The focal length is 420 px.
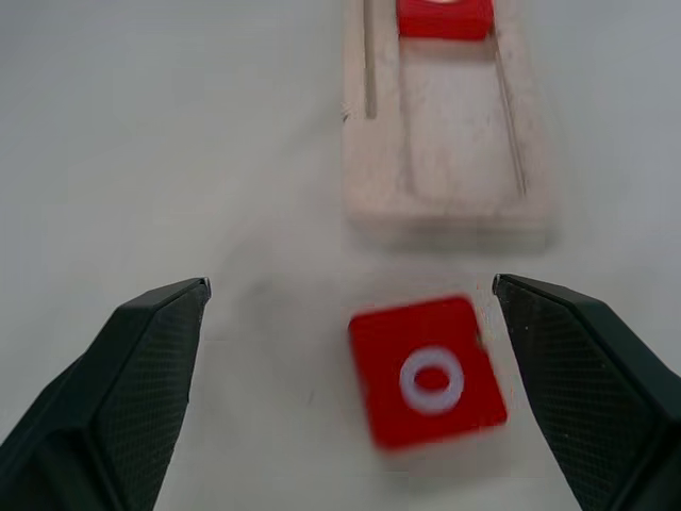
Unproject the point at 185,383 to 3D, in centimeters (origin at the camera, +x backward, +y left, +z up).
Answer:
(-8.9, 3.2, -2.8)

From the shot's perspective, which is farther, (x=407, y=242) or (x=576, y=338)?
(x=407, y=242)

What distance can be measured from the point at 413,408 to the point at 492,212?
6.7cm

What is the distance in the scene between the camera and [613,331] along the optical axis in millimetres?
68

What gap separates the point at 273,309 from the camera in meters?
0.125

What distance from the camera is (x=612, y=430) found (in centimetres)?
6.3

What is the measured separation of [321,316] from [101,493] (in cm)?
7.4

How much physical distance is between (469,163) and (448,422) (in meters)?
0.083

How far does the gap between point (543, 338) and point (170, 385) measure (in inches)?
2.84

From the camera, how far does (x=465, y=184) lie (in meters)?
0.137

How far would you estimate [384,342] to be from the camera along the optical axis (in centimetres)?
10.9

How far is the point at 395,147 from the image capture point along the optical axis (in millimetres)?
137

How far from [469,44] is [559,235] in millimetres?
81

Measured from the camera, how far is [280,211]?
138 mm

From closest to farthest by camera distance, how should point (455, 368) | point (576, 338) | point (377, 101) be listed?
point (576, 338), point (455, 368), point (377, 101)

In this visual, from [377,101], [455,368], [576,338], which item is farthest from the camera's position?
[377,101]

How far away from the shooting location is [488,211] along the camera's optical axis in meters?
0.132

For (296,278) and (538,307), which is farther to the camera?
(296,278)

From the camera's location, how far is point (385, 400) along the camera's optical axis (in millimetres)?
103

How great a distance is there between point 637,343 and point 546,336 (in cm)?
1.6

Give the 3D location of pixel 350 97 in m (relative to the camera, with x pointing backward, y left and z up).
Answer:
(-0.143, -0.005, 0.054)

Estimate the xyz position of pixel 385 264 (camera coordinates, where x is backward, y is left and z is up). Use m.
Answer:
(-0.130, -0.016, -0.003)

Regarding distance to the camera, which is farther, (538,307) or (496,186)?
(496,186)
